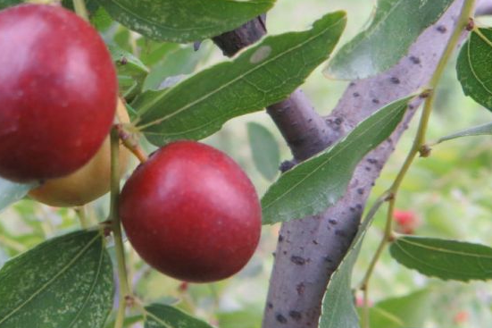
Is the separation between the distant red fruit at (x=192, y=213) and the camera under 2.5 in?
No
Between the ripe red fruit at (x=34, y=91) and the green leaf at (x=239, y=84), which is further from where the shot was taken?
The green leaf
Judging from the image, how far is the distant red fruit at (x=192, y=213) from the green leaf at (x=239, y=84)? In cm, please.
1.9 cm
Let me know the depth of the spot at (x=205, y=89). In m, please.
0.159 m
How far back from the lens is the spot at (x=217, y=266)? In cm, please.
15.6 cm
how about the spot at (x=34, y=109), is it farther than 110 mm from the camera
Yes
